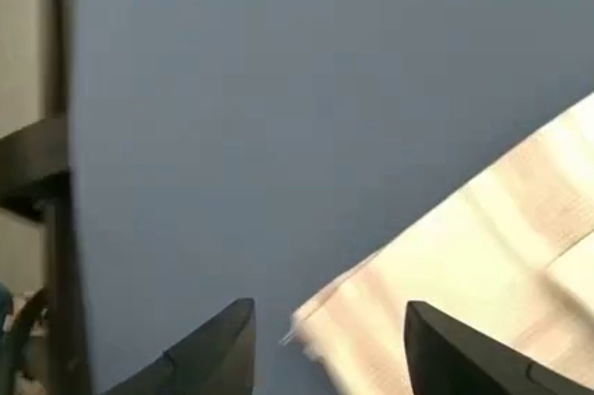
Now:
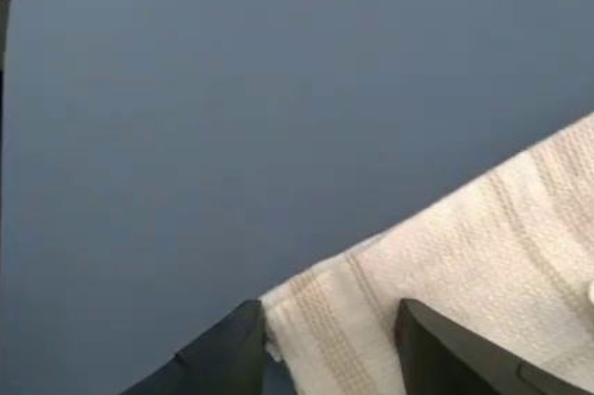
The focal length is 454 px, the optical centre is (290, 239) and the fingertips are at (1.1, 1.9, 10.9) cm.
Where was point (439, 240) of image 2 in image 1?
[432, 244]
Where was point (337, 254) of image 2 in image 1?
[354, 266]
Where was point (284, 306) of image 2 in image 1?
[316, 315]
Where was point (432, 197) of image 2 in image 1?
[423, 216]
